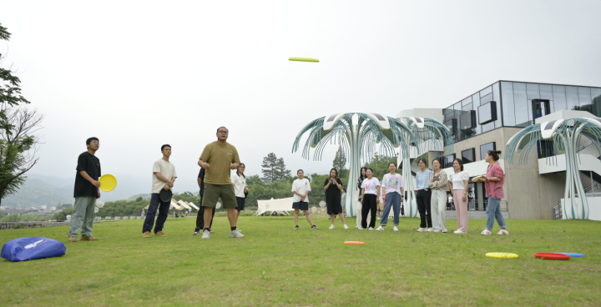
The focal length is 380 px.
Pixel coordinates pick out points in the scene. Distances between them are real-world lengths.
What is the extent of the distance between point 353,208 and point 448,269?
1623 cm

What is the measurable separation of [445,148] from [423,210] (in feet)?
95.4

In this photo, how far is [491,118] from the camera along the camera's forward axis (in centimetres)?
3127

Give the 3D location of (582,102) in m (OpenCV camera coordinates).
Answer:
(23.78, -4.33, 31.92)

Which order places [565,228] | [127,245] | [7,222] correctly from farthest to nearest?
[7,222]
[565,228]
[127,245]

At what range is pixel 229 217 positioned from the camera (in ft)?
24.7

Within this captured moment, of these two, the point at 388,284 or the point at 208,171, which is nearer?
the point at 388,284

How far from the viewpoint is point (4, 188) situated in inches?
893

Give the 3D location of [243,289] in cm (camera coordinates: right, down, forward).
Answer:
(-47, 112, 310)

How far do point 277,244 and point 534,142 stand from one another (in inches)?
933

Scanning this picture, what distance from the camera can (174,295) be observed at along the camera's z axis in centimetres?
297

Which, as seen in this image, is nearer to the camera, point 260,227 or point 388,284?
point 388,284

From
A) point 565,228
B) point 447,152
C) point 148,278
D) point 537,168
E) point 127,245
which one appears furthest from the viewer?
point 447,152

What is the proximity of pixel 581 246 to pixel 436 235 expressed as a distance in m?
2.55

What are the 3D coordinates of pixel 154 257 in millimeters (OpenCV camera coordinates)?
(-1862, 1329, 4836)

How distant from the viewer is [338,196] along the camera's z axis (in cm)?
1020

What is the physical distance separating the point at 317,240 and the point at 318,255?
202 centimetres

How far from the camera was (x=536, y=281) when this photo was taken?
133 inches

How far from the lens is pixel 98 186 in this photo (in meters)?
7.31

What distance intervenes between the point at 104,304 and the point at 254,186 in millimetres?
64479

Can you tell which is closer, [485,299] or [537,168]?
[485,299]

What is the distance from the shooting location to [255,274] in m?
3.74

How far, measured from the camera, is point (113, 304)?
8.95 feet
